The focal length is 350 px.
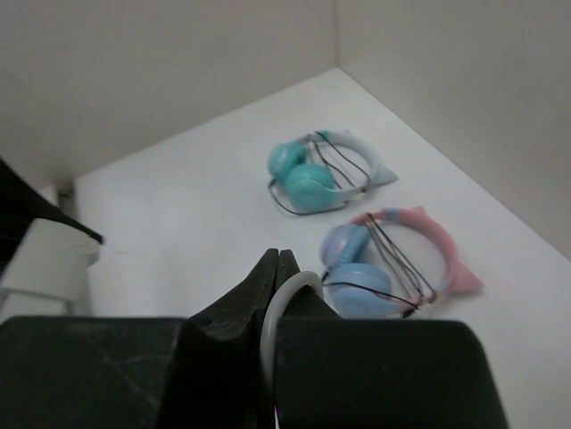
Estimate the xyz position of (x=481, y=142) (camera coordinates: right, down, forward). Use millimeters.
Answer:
(314, -116, 581)

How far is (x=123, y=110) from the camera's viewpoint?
738 millimetres

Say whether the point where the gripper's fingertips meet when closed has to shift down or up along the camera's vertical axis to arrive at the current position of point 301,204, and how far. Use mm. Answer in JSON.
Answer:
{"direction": "up", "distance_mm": 33}

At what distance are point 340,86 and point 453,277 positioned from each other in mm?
555

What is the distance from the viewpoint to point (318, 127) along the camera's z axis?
0.780 m

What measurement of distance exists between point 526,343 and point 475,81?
1.261ft

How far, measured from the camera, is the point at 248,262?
597mm

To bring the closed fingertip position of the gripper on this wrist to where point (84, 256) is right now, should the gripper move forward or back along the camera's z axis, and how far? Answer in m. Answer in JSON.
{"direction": "forward", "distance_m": 0.132}

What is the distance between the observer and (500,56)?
1.552ft

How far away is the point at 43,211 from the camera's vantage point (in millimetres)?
265

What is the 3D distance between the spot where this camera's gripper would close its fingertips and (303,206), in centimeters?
47.7

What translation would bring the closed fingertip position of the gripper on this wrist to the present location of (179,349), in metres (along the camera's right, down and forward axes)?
(-0.005, -0.006, -0.117)

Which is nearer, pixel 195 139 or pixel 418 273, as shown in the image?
pixel 418 273

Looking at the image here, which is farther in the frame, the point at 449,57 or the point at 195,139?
the point at 195,139

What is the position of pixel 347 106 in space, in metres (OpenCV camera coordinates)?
(0.125, -0.243, 0.810)

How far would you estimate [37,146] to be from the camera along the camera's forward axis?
706 millimetres

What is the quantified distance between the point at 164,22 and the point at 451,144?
58.9cm

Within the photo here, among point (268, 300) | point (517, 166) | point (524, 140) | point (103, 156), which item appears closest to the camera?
point (268, 300)

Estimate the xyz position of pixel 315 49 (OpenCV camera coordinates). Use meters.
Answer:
(0.054, -0.395, 0.850)

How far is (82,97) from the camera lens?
2.247 feet

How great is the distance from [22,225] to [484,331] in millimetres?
539

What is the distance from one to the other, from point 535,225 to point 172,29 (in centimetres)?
73.7

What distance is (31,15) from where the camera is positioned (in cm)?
56.7

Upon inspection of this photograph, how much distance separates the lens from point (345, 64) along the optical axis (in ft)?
2.865

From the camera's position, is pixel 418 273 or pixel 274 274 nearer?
pixel 274 274

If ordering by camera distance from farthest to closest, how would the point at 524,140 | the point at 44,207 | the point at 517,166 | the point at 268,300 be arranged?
the point at 517,166 → the point at 524,140 → the point at 44,207 → the point at 268,300

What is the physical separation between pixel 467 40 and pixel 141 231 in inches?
25.21
